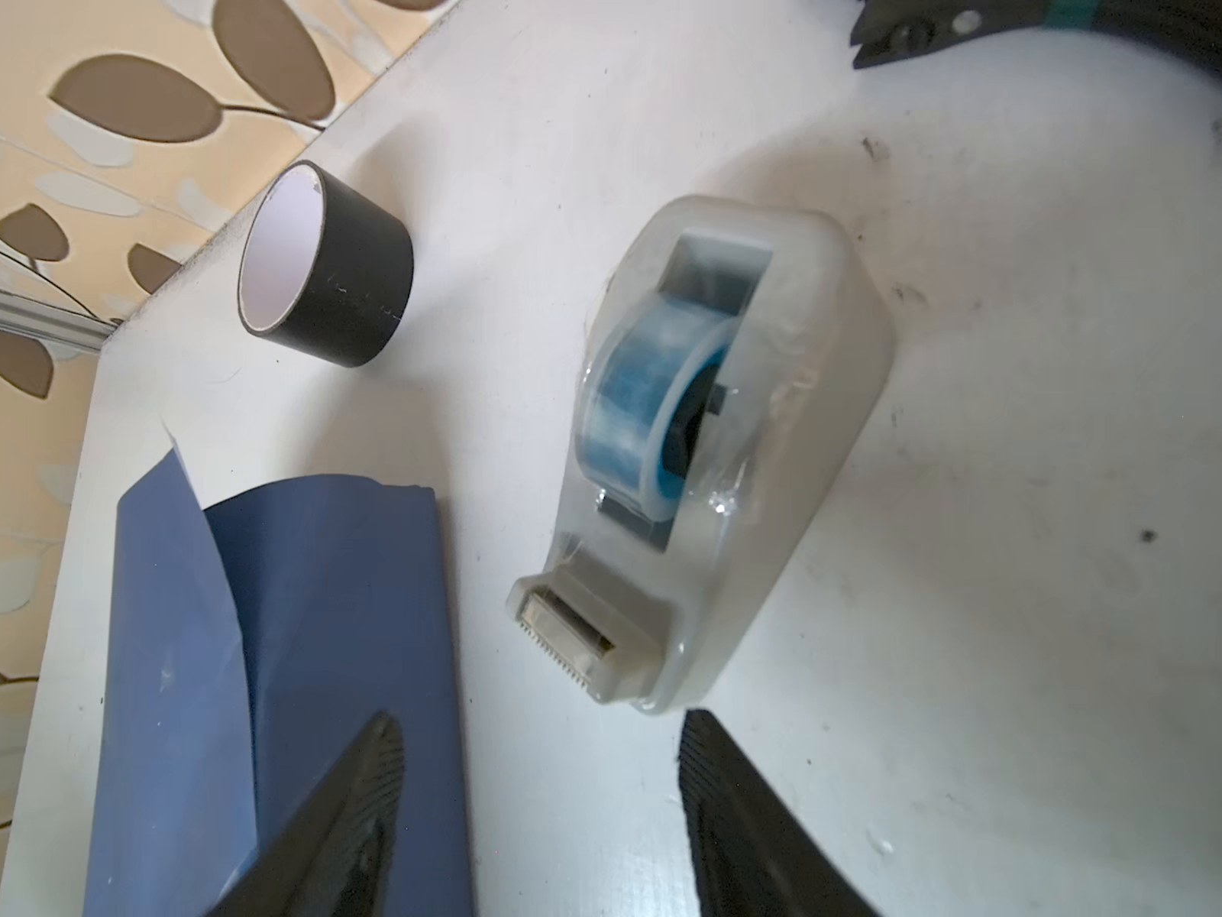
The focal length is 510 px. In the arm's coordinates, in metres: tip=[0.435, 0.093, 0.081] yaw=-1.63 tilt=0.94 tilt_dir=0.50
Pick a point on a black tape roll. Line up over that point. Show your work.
Black tape roll: pixel (328, 250)
Spot straight below the gripper: (607, 713)
Offset right in the picture: about -0.129 m
Offset up in the picture: about 0.165 m
Picture right, in the arm's axes = (cos(yaw), sin(yaw)) = (cos(-1.63), sin(-1.63)) = (-0.059, -0.998)
Picture up, in the arm's axes = (-sin(yaw), cos(yaw)) = (0.998, -0.059)
Move = offset right * picture right + offset up * picture up = -0.129 * (-0.059, -0.998) + 0.165 * (0.998, -0.059) = (0.172, 0.119) m
New position = tip + move = (0.435, 0.093) + (0.172, 0.119) = (0.607, 0.212) m
Distance to move = sqrt(0.172^2 + 0.119^2) = 0.209 m
Lined up before the move (within 0.02 m)? 0.209 >= 0.02, so no
